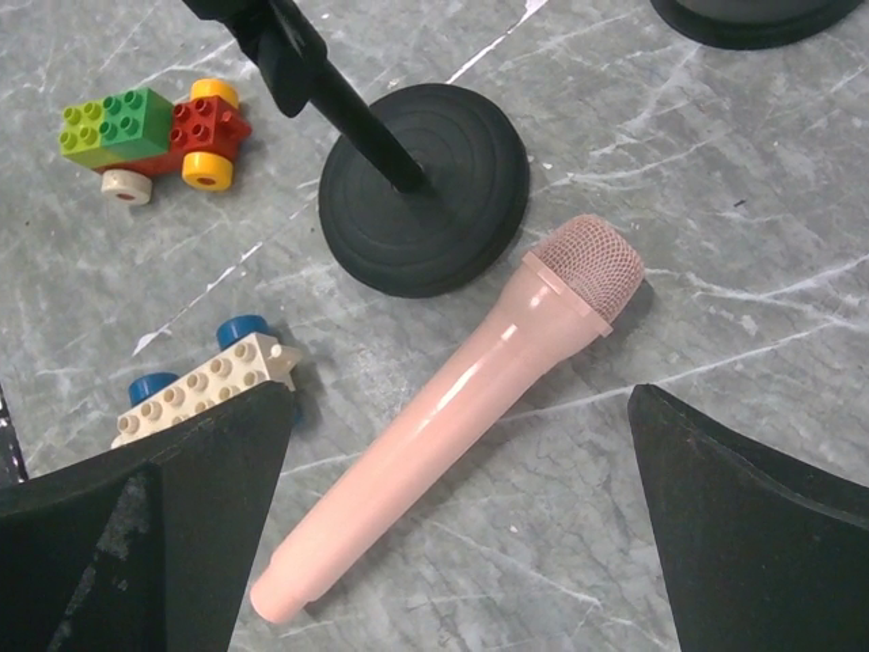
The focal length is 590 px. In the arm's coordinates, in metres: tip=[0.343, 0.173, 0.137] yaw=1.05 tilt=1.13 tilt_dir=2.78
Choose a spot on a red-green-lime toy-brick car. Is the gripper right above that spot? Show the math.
Red-green-lime toy-brick car: at (135, 136)
Where the gripper would land: (559, 426)
Error right in the picture ≈ -0.226 m
Error up in the picture ≈ 0.162 m
Picture right, in the arm's axes = (cos(yaw), sin(yaw)) = (cos(1.05), sin(1.05)) = (0.498, 0.867)
Picture up, in the arm's axes = (-sin(yaw), cos(yaw)) = (-0.867, 0.498)
Move = error right · picture right + error up · picture up = -0.226 · (0.498, 0.867) + 0.162 · (-0.867, 0.498) = (-0.253, -0.115) m
Goal = tip + move = (0.343, 0.173) + (-0.253, -0.115) = (0.090, 0.058) m
Distance to move = √((-0.253)² + (-0.115)²) = 0.278 m
Lined up (within 0.02 m)? 0.278 ≥ 0.02, so no
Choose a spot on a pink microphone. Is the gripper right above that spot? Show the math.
Pink microphone: at (577, 277)
Where the gripper would land: (559, 426)
Error right in the picture ≈ 0.018 m
Error up in the picture ≈ 0.055 m
Picture right, in the arm's axes = (cos(yaw), sin(yaw)) = (cos(1.05), sin(1.05)) = (0.498, 0.867)
Picture up, in the arm's axes = (-sin(yaw), cos(yaw)) = (-0.867, 0.498)
Move = error right · picture right + error up · picture up = 0.018 · (0.498, 0.867) + 0.055 · (-0.867, 0.498) = (-0.039, 0.043) m
Goal = tip + move = (0.343, 0.173) + (-0.039, 0.043) = (0.304, 0.216) m
Distance to move = √((-0.039)² + 0.043²) = 0.058 m
Lined up (within 0.02 m)? 0.058 ≥ 0.02, so no
